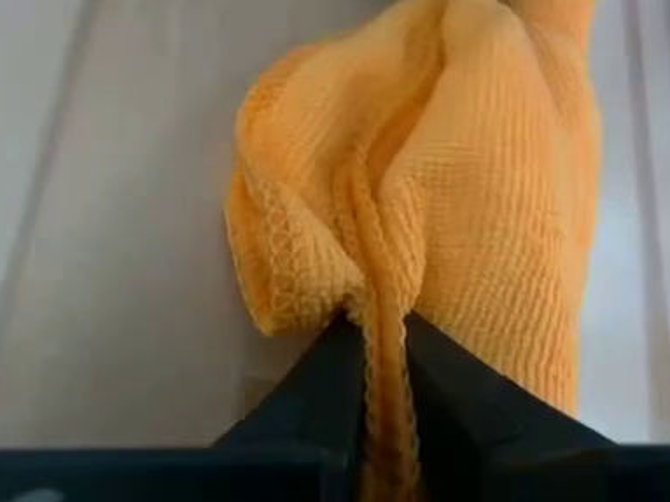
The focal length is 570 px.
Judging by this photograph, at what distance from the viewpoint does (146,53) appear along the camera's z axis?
11.3 cm

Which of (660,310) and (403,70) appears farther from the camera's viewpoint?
(660,310)

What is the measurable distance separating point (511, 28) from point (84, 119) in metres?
0.10

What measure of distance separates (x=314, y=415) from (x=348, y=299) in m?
0.04

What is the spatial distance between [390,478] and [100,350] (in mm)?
53

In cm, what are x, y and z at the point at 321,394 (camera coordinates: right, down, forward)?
(-0.2, 1.8, 7.1)

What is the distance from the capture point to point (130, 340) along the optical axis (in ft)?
0.33

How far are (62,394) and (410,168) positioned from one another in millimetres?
78

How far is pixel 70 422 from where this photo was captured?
92mm

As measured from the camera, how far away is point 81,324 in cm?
9.6

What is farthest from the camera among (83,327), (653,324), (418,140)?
(653,324)

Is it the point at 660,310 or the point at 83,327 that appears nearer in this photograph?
the point at 83,327

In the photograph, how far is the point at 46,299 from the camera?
0.09 meters

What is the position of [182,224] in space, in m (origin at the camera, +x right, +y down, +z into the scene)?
(-0.030, -0.005, 0.109)

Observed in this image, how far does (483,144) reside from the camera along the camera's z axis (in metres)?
0.12

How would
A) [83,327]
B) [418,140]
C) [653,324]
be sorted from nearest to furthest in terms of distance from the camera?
[83,327] → [418,140] → [653,324]

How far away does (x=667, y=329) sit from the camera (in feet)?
0.57

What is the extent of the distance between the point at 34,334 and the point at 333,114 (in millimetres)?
72

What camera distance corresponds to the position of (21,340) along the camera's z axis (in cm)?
9.1

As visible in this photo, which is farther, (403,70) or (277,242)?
(403,70)

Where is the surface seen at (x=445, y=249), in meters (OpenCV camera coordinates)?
(0.022, 0.000, 0.114)

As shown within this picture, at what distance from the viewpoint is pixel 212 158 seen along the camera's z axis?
0.12 meters

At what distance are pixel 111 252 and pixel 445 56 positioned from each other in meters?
0.09
